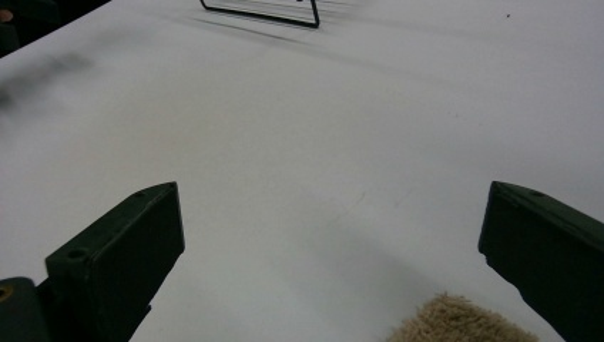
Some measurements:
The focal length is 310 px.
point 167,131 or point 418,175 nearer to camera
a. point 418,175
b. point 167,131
a. point 418,175

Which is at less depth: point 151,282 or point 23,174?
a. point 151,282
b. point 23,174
a. point 151,282

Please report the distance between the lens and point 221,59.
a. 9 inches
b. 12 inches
b. 12 inches

